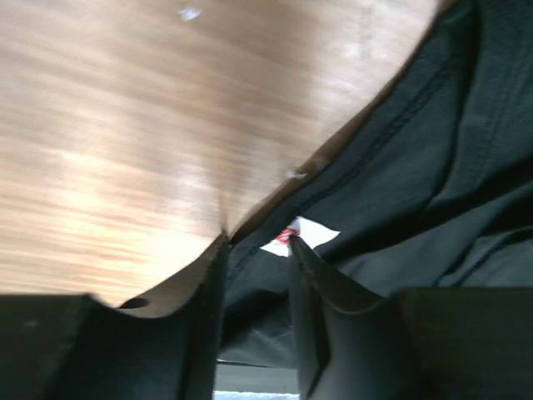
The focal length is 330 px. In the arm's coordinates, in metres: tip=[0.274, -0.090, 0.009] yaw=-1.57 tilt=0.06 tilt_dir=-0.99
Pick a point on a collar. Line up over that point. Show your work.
Collar: pixel (341, 153)
Where the gripper would land: (259, 241)
Error right in the image ≈ 0.028 m
Error up in the image ≈ 0.052 m
Image right, in the arm's axes = (cos(yaw), sin(yaw)) = (cos(-1.57), sin(-1.57)) = (0.001, -1.000)
Image up, in the arm's axes = (-sin(yaw), cos(yaw)) = (1.000, 0.001)
Move = error right * image right + error up * image up = 0.028 * (0.001, -1.000) + 0.052 * (1.000, 0.001) = (0.052, -0.028) m
Goal = tip + move = (0.274, -0.090) + (0.052, -0.028) = (0.326, -0.118) m
Length of the move = sqrt(0.052^2 + (-0.028)^2) = 0.059 m
Already lined up (within 0.02 m)? 0.059 >= 0.02, so no
